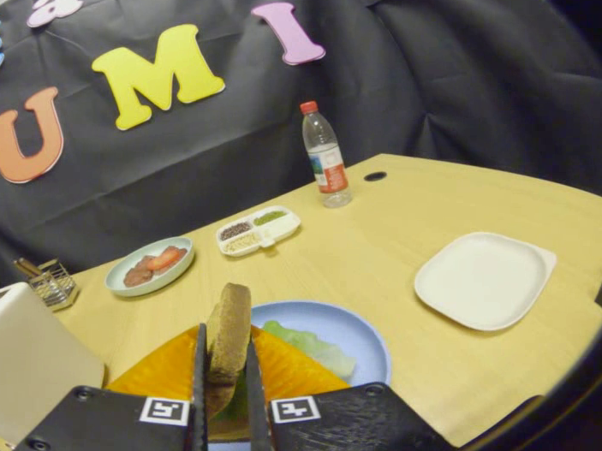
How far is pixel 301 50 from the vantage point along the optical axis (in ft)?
2.440

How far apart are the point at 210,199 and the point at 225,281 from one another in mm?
444

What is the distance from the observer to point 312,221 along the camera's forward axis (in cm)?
55.3

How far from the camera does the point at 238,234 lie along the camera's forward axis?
55.3 centimetres

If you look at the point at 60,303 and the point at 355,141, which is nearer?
the point at 60,303

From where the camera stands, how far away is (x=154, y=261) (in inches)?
19.70

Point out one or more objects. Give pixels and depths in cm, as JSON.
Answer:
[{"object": "greens", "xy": [314, 347], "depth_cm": 21.6}, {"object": "bread slice", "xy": [229, 336], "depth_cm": 11.0}]

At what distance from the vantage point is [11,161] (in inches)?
18.75

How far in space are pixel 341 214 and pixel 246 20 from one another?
78.3 centimetres

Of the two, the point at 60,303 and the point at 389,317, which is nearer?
the point at 389,317

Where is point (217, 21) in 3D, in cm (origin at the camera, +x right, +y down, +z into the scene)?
(-21.7, -75.6, 62.3)

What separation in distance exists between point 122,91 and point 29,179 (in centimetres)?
44.9

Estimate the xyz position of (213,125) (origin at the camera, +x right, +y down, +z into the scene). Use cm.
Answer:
(-24.6, -33.9, 73.1)

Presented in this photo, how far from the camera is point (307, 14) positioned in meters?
0.699

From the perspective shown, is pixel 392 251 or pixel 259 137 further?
pixel 259 137

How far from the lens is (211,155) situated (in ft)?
2.474

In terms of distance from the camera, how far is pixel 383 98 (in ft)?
2.901

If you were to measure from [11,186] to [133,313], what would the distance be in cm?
71.3
